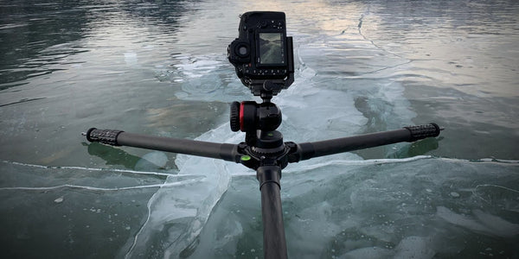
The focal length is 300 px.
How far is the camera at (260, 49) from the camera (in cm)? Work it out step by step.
Endpoints: (261, 11), (262, 98)
Actual size ≈ 18.9 cm
Size in pixels = √((262 - 261)² + (98 - 11)²) = 87 px
Distance from the camera = focal length × actual size / size in pixels = 300 × 18.9 / 87 = 65.2 cm
